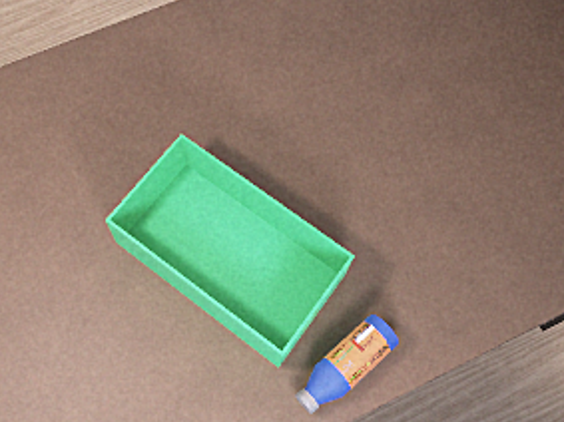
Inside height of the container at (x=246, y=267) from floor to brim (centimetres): 9.2
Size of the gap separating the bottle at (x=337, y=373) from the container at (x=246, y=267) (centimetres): 3.7
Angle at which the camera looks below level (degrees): 70
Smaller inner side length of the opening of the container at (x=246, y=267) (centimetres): 14.8
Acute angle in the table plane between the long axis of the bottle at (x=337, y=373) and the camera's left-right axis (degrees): 42
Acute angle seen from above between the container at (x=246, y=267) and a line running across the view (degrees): 36
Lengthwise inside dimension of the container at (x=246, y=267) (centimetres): 27.5
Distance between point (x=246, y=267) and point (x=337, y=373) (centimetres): 19.2
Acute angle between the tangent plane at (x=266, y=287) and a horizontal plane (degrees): 0
